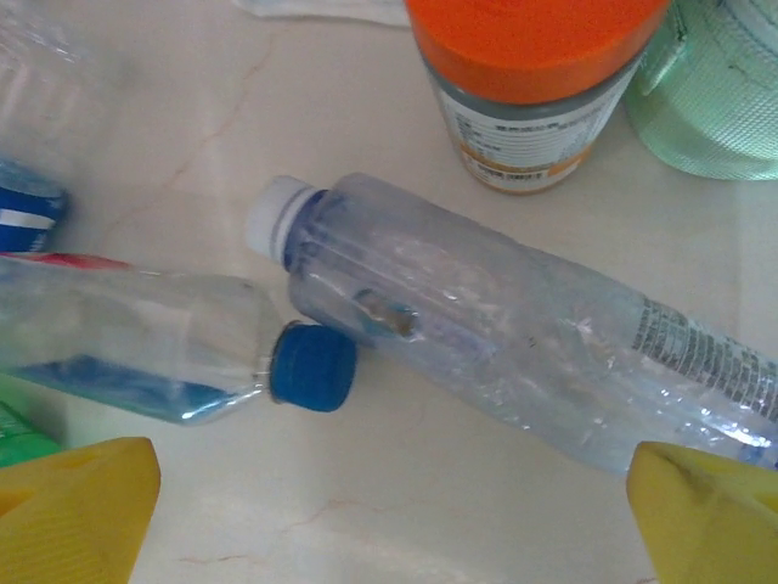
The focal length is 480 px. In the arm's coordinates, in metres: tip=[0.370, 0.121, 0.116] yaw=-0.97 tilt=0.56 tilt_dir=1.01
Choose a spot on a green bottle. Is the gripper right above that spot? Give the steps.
Green bottle: pixel (22, 443)
Going straight down, the gripper lands at: (451, 386)
Offset right in the image ≈ -0.185 m
Offset up in the image ≈ -0.029 m
Image right, in the arm's axes = (cos(yaw), sin(yaw)) = (cos(-0.97), sin(-0.97)) = (0.565, -0.825)
Image up, in the arm's axes = (-sin(yaw), cos(yaw)) = (0.825, 0.565)
Move = offset right · image right + offset up · image up = -0.185 · (0.565, -0.825) + (-0.029) · (0.825, 0.565) = (-0.128, 0.136) m
Target = tip + move = (0.370, 0.121) + (-0.128, 0.136) = (0.242, 0.257) m
Length of the move = √((-0.128)² + 0.136²) = 0.187 m
Lined up (within 0.02 m)? 0.187 ≥ 0.02, so no
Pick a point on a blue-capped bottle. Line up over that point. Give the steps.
Blue-capped bottle: pixel (172, 347)
Going straight down, the gripper lands at: (451, 386)
Offset right in the image ≈ -0.092 m
Offset up in the image ≈ 0.017 m
Image right, in the arm's axes = (cos(yaw), sin(yaw)) = (cos(-0.97), sin(-0.97)) = (0.565, -0.825)
Image up, in the arm's axes = (-sin(yaw), cos(yaw)) = (0.825, 0.565)
Move = offset right · image right + offset up · image up = -0.092 · (0.565, -0.825) + 0.017 · (0.825, 0.565) = (-0.038, 0.086) m
Target = tip + move = (0.370, 0.121) + (-0.038, 0.086) = (0.332, 0.207) m
Length of the move = √((-0.038)² + 0.086²) = 0.094 m
Lined up before moving (within 0.02 m)? 0.094 ≥ 0.02, so no
